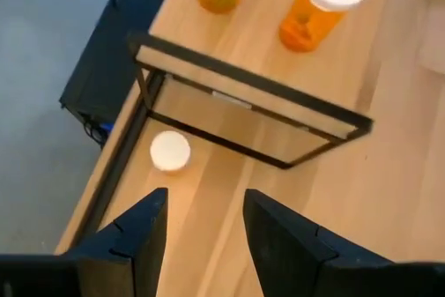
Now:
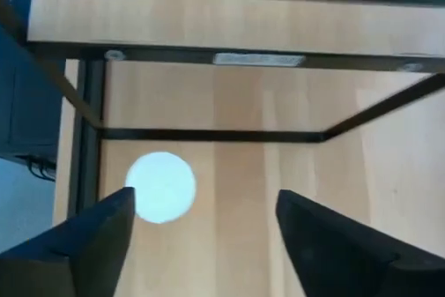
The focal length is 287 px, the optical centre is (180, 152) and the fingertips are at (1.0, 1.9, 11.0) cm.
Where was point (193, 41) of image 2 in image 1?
[205, 84]
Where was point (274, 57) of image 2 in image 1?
[238, 101]
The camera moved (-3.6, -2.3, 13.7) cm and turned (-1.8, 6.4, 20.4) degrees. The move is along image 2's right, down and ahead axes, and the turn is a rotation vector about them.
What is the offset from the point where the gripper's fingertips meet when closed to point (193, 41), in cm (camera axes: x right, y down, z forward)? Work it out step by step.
Match in image 1: (205, 84)
Lens distortion: small
Without the rotation = (205, 84) rotated by (1.8, -6.4, -20.4) degrees = (147, 76)
Parallax in x = 147 - 193 = -46 px
Pixels from centre = 147 - 180 = -33 px
Depth = (focal length × move right - pixels from centre × move ahead) / parallax = (287 × (-3.6) - (-33) × 13.7) / (-46) = (-1033.2 - (-452.1)) / (-46) = -581.1 / (-46) = 12.6 cm
Right of the camera = (x - centre x) × depth / focal length = (193 - 180) × 12.6 / 287 = 0.6 cm
Down from the camera = (y - centre y) × depth / focal length = (41 - 152) × 12.6 / 287 = -4.9 cm
From the fingertips = (right, down, depth) - fingertips = (0.6, -4.9, 12.6) - (1.0, 1.9, 11.0) = (-0.4, -6.8, 1.6) cm
Would the fingertips close on that exact spot? no
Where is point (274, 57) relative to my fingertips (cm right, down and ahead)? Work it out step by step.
Match in image 1: (238, 101)
Lens distortion: small
Without the rotation = (238, 101) rotated by (1.8, -6.4, -20.4) degrees = (183, 81)
Parallax in x = 183 - 274 = -91 px
Pixels from centre = 183 - 180 = 3 px
Depth = (focal length × move right - pixels from centre × move ahead) / parallax = (287 × (-3.6) - 3 × 13.7) / (-91) = (-1033.2 - 41.1) / (-91) = -1074.3 / (-91) = 11.8 cm
Right of the camera = (x - centre x) × depth / focal length = (274 - 180) × 11.8 / 287 = 3.9 cm
Down from the camera = (y - centre y) × depth / focal length = (57 - 152) × 11.8 / 287 = -3.9 cm
From the fingertips = (right, down, depth) - fingertips = (3.9, -3.9, 11.8) - (1.0, 1.9, 11.0) = (2.9, -5.8, 0.8) cm
Would the fingertips close on that exact spot? no
